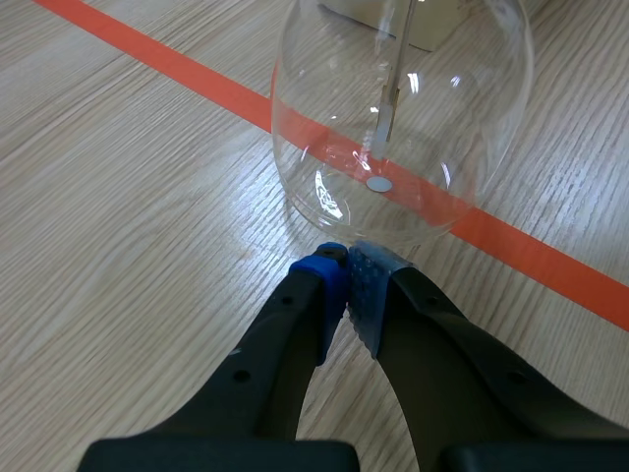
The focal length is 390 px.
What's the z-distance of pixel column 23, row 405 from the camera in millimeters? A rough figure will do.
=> around 144 mm
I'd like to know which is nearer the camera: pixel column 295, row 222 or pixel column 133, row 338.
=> pixel column 133, row 338
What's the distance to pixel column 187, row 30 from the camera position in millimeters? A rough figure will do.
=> around 249 mm
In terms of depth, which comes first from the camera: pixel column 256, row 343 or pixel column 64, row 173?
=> pixel column 256, row 343
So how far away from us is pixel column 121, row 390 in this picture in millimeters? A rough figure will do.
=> around 146 mm
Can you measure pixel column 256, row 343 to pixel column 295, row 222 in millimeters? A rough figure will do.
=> around 94 mm
